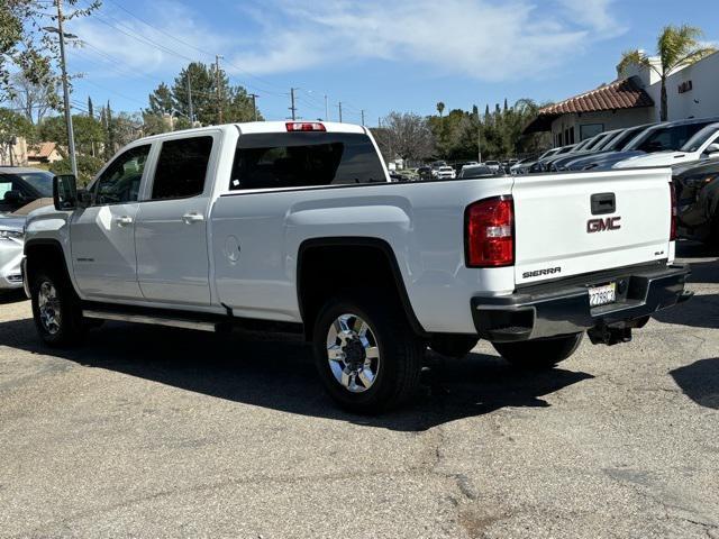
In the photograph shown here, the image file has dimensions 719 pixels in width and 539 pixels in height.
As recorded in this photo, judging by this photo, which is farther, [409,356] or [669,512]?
[409,356]

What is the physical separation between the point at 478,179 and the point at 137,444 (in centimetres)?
271

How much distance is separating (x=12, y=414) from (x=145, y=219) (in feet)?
6.21

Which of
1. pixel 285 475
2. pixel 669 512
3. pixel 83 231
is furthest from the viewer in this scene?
pixel 83 231

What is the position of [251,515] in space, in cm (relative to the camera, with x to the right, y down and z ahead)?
(-53, 121, 374)

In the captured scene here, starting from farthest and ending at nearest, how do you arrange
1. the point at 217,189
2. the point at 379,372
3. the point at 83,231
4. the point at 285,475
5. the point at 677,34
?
the point at 677,34 > the point at 83,231 > the point at 217,189 > the point at 379,372 > the point at 285,475

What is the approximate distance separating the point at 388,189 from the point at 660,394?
240cm

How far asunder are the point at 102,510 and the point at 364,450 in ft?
4.89

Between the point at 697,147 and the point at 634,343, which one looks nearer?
the point at 634,343

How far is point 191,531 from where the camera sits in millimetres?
3613

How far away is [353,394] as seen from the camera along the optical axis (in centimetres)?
516

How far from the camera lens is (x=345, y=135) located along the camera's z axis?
6.95 m

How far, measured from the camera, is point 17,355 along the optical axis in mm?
7852

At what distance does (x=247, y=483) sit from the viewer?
4141 millimetres

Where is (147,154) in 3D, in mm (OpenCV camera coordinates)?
(-1911, -1039, 6898)

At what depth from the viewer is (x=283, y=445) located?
4707mm

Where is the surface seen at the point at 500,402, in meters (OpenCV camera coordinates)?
(0.99, 0.94, 5.37)

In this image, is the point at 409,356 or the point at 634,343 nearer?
the point at 409,356

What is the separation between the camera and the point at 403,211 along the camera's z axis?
182 inches

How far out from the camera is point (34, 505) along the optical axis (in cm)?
404

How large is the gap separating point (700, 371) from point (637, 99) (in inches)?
1223

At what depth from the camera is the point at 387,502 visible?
3801mm

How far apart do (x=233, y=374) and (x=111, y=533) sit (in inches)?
118
